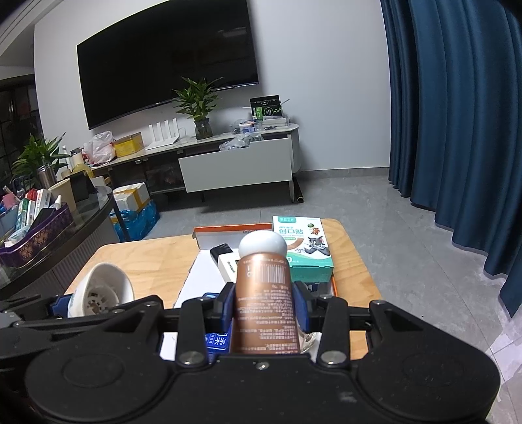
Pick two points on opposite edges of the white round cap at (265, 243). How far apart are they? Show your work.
Actual span ≈ 2.8 cm
Endpoints: (239, 244), (286, 243)
Span in pixels = √((286 - 239)² + (244 - 243)²) = 47 px
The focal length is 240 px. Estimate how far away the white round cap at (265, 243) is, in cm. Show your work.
Depth = focal length × actual span / span in pixels = 240 × 2.8 / 47 = 14.3 cm
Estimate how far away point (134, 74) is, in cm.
129.3
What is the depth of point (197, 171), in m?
1.26
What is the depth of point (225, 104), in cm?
150.3
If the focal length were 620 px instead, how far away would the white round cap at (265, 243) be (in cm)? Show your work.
Depth = focal length × actual span / span in pixels = 620 × 2.8 / 47 = 36.9 cm
